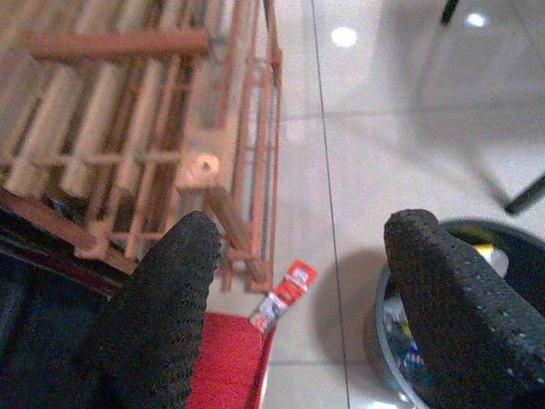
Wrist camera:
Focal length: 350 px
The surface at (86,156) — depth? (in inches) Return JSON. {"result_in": 12.2}
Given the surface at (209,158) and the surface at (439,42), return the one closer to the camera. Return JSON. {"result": "surface at (209,158)"}
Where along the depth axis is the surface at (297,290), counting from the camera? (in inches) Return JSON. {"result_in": 25.6}
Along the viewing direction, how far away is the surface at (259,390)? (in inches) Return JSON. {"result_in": 22.1}
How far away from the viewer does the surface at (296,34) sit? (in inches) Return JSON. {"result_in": 37.2}
